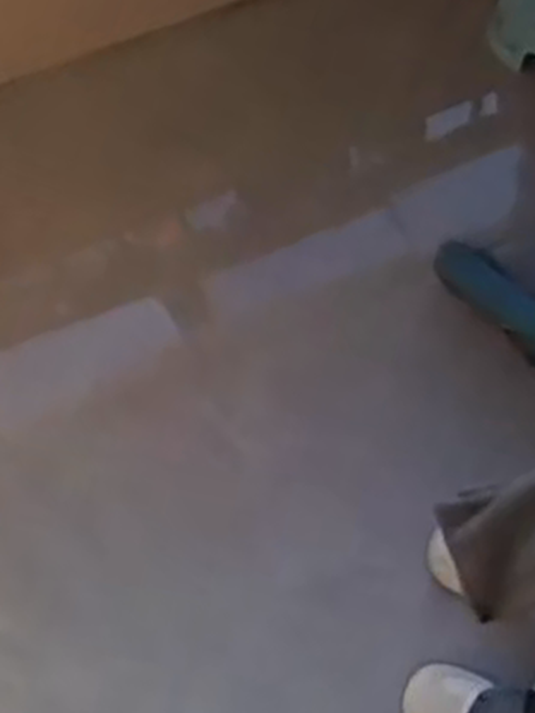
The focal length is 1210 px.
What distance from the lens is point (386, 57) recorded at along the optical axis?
6.119ft

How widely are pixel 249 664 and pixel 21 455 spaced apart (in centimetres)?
111.6

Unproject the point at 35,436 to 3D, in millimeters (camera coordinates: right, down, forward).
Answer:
(-438, 144, 2408)

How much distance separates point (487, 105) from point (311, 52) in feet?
1.74

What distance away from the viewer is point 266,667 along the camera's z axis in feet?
4.57

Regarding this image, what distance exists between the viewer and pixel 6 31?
61.68 inches

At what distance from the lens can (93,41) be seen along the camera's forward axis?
1629mm

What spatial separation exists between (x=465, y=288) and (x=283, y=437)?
0.28m

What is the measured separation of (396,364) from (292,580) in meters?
0.28

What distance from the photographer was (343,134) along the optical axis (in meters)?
2.00

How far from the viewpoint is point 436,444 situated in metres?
1.44

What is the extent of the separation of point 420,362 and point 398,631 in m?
0.30

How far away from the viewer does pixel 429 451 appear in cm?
143.4

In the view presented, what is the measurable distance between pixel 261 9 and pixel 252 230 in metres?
0.73

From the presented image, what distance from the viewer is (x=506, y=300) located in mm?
1342

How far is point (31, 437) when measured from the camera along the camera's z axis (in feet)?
7.90

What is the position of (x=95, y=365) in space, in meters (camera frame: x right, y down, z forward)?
(-0.331, 0.012, 2.422)

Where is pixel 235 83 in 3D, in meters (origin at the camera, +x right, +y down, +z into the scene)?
(-0.050, -0.417, 1.820)
